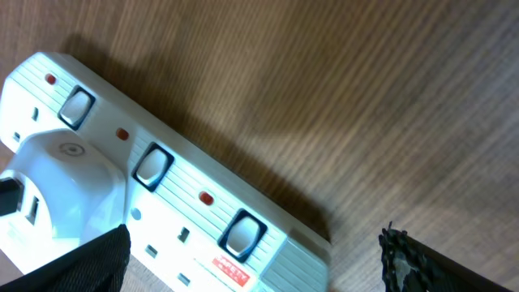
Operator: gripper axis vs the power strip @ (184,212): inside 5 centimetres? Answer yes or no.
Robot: yes
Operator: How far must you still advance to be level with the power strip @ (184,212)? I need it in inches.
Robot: 1.1 inches from the fingertips.
